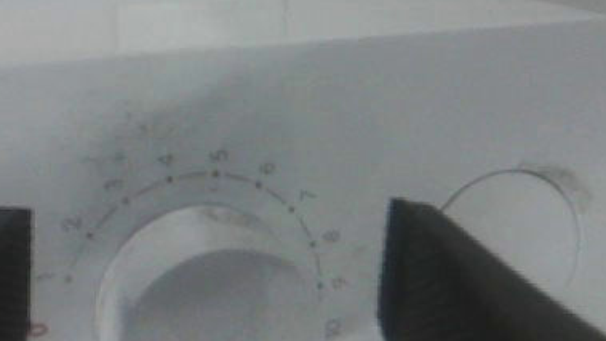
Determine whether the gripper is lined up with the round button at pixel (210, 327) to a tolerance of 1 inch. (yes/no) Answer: yes
